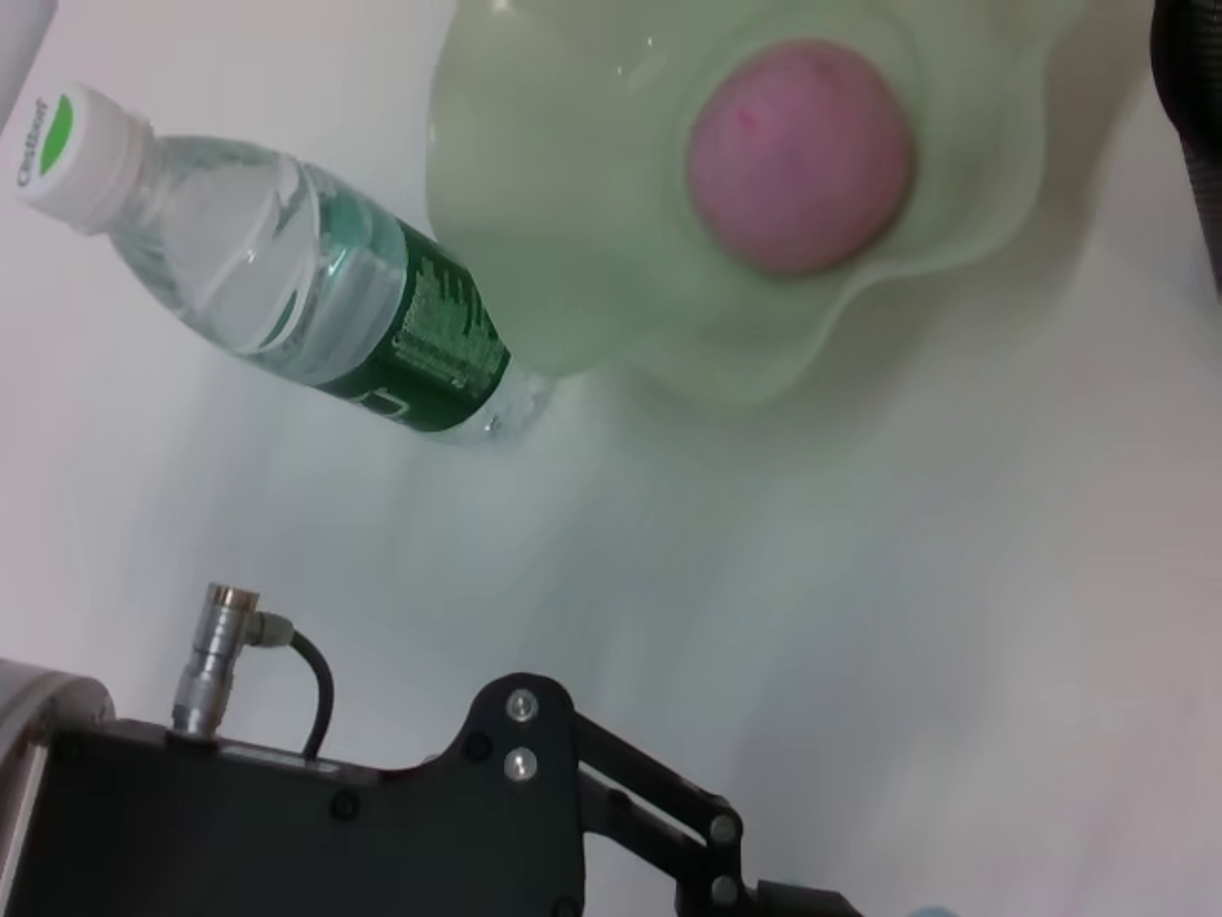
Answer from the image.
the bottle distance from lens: 12.5 inches.
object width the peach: 2.5 inches.
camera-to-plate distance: 14.7 inches.
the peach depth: 12.7 inches.
